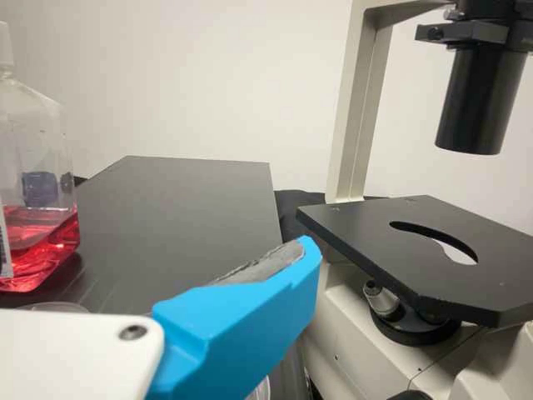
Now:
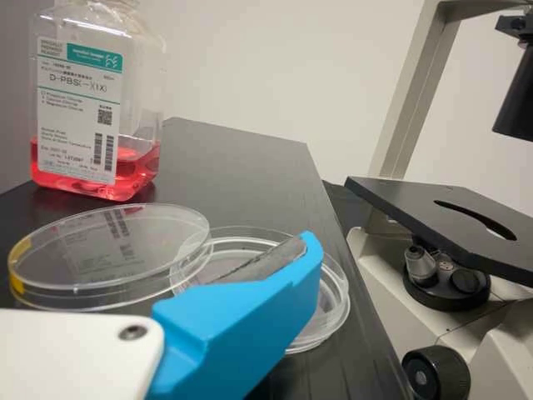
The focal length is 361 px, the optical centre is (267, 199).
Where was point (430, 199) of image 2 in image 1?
[387, 222]
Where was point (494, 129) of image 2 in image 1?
[436, 144]
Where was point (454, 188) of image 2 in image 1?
[416, 199]
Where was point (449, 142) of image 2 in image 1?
[422, 133]
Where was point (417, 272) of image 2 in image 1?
[380, 307]
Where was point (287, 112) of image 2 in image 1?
[255, 126]
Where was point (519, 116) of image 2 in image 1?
[458, 129]
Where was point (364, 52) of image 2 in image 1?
[322, 55]
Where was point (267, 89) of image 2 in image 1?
[231, 106]
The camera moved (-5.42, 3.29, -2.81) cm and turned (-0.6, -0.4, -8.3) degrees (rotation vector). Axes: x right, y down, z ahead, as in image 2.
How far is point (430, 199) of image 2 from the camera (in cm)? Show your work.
Same point in image 1: (387, 222)
Lens distortion: small
Without the rotation = (387, 222) rotated by (0.6, 0.4, 8.3) degrees = (385, 236)
Parallax in x = 385 - 430 = -45 px
Pixels from centre = 385 - 267 = 118 px
Depth = (focal length * move right - pixels from centre * move ahead) / parallax = (361 * (-5.42) - 118 * (-2.81)) / (-45) = (-1956.62 - (-331.58)) / (-45) = -1625.04 / (-45) = 36.1 cm
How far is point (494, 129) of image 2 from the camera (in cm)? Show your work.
Same point in image 1: (436, 144)
Lens distortion: small
Without the rotation = (436, 144) rotated by (0.6, 0.4, 8.3) degrees = (446, 165)
Parallax in x = 446 - 494 = -48 px
Pixels from centre = 446 - 267 = 179 px
Depth = (focal length * move right - pixels from centre * move ahead) / parallax = (361 * (-5.42) - 179 * (-2.81)) / (-48) = (-1956.62 - (-502.99)) / (-48) = -1453.63 / (-48) = 30.3 cm
